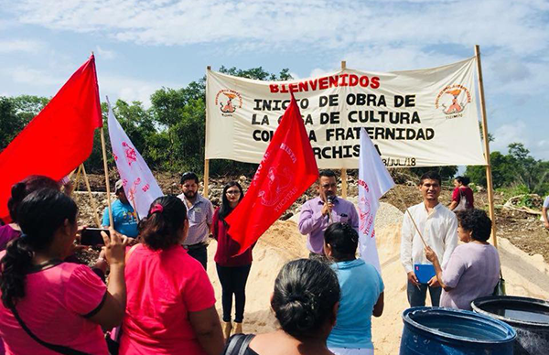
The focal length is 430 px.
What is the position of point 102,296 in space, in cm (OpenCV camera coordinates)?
(-76, 52, 187)

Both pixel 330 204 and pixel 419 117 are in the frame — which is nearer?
pixel 330 204

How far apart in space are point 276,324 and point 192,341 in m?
0.84

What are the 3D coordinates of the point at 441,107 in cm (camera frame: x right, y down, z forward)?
(231, -97, 589)

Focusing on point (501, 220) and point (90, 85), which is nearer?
point (90, 85)

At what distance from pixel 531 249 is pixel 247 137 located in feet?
30.1

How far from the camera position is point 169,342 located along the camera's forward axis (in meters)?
2.19

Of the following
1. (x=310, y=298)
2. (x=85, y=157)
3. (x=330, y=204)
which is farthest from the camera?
(x=330, y=204)

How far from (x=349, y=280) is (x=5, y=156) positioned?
9.81 ft

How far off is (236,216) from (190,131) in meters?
19.8

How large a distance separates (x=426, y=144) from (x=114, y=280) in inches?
195

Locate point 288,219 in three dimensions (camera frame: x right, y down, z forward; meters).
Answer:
(0.40, 1.18, 12.05)

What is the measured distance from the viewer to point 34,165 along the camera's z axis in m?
3.62

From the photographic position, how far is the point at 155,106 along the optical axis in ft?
84.5

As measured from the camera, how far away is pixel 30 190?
2.47m

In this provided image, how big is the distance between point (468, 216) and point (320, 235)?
66.5 inches

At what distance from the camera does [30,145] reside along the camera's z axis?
361 centimetres

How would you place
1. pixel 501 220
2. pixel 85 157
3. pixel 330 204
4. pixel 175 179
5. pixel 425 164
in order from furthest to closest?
pixel 175 179
pixel 501 220
pixel 425 164
pixel 330 204
pixel 85 157

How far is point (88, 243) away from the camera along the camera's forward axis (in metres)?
2.67

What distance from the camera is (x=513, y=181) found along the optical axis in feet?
102

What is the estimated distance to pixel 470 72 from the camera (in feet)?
18.8

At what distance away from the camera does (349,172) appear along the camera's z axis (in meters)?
20.5

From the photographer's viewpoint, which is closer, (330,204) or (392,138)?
(330,204)
